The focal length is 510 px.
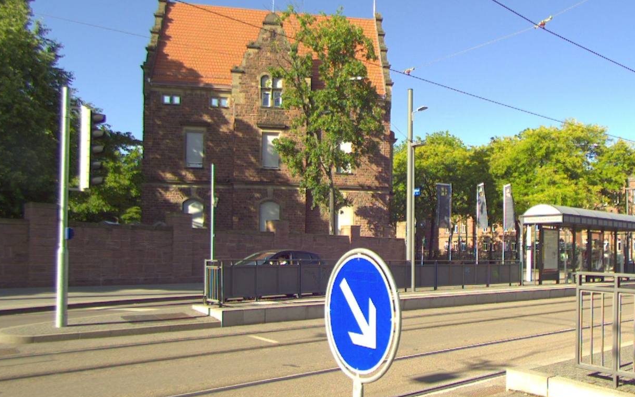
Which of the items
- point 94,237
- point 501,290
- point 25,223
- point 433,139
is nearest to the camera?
point 501,290

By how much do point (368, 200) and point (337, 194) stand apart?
5.86m

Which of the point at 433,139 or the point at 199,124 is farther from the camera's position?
the point at 433,139

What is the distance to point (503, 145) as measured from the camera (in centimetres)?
4951

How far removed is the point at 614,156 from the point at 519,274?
2988 cm

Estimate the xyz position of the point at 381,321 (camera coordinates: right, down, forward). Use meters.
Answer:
(1.35, 2.48, 10.54)

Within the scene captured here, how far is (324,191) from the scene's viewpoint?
114ft

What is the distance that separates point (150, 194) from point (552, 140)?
32506 mm

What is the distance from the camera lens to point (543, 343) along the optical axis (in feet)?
26.1

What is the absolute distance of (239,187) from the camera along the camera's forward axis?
37.0 meters

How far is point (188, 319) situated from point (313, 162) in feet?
72.8

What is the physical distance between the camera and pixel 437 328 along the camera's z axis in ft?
30.9

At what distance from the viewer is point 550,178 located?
45.5 meters

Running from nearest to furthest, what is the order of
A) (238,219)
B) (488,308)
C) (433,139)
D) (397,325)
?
(397,325) → (488,308) → (238,219) → (433,139)

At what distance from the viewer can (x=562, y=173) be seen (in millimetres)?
43139

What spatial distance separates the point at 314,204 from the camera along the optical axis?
37952mm

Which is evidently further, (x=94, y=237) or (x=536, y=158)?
(x=536, y=158)

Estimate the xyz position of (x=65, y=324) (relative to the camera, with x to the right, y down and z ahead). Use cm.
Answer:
(-425, 208, 906)

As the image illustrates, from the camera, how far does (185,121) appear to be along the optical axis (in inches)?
1487

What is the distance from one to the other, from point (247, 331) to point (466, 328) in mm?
4088

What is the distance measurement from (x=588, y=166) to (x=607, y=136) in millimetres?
2861

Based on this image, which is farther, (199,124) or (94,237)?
(199,124)

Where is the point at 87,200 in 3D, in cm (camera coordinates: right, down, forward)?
(-1132, 14, 2688)
